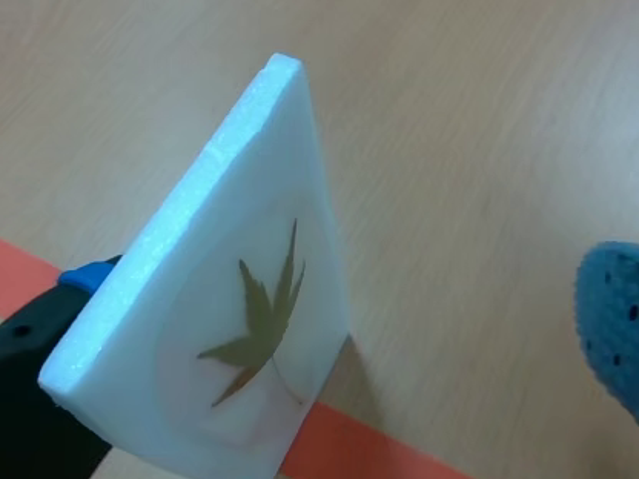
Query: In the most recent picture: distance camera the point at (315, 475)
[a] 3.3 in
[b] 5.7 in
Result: b
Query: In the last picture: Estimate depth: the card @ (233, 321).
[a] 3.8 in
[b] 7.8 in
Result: a
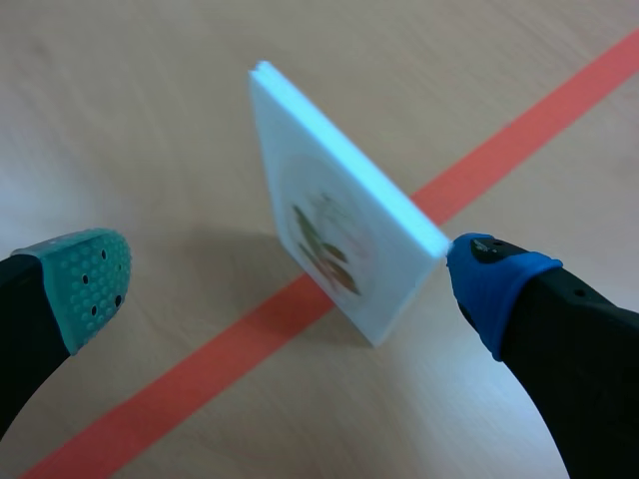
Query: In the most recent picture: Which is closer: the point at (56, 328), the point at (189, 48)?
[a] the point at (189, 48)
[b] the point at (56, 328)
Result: b
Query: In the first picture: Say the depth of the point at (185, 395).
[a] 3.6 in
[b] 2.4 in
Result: a
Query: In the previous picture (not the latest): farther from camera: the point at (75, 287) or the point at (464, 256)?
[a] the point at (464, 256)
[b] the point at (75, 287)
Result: a
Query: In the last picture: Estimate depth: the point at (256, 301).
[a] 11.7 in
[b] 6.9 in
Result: b
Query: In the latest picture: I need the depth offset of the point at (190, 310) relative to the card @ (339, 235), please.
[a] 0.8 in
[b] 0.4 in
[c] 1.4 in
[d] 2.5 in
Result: d
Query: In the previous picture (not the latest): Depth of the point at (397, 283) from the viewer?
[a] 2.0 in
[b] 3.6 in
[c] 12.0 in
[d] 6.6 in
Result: d
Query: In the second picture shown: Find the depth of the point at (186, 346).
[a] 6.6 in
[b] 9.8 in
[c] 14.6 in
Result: a
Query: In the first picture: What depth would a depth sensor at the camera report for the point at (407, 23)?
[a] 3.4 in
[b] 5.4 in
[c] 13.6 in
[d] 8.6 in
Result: d
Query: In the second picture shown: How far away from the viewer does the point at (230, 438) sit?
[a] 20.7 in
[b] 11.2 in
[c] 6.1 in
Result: c
